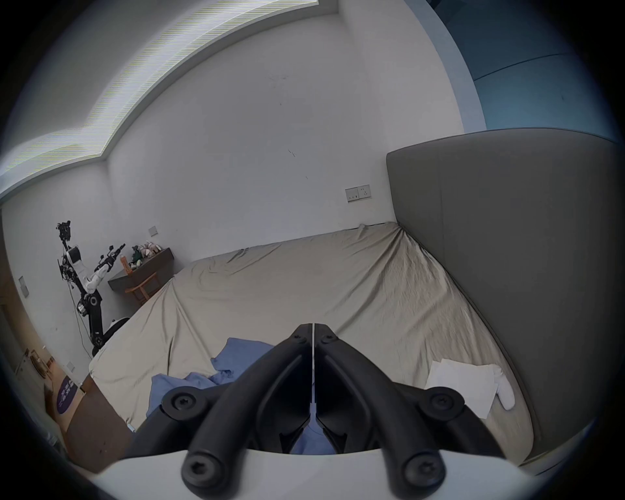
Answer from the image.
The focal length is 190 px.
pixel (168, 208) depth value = 150.3 cm
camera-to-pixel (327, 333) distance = 9.3 cm
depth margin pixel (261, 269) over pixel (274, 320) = 45.7 cm
